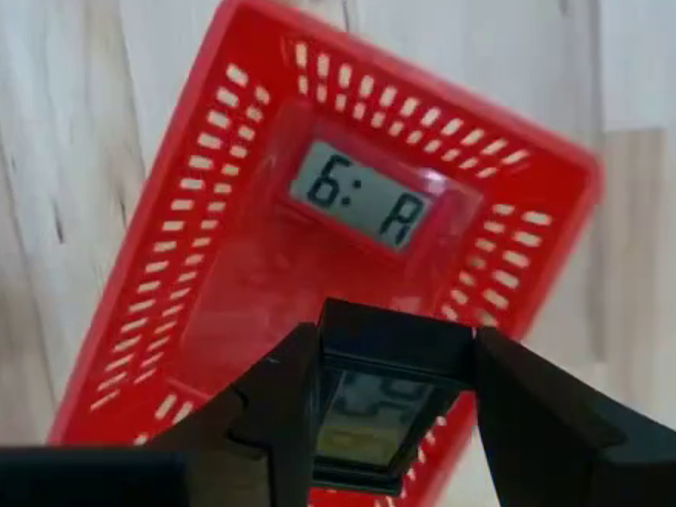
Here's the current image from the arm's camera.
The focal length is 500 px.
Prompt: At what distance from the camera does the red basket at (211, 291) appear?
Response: 7.8 inches

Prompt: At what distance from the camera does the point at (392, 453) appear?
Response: 4.7 inches

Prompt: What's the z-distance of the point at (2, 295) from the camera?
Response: 8.0 inches

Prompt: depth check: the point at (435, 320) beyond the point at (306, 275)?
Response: Nope

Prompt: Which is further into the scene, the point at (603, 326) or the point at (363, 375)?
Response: The point at (603, 326)

